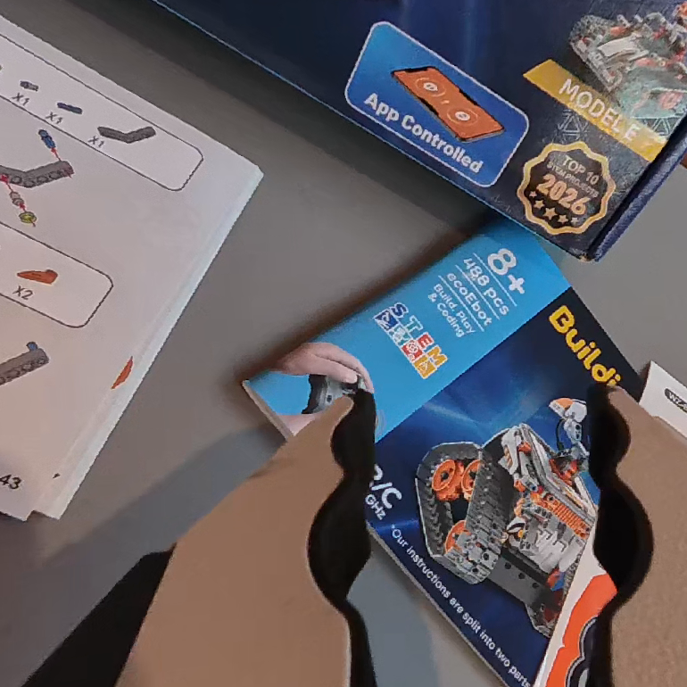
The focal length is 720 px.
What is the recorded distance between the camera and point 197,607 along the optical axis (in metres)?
0.09

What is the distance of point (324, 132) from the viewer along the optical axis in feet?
0.87

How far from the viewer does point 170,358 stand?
210 mm

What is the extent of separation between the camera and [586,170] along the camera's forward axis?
22.8cm

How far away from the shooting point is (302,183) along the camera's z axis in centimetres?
25.3

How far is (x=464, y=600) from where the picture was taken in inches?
7.78

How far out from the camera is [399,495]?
206 millimetres
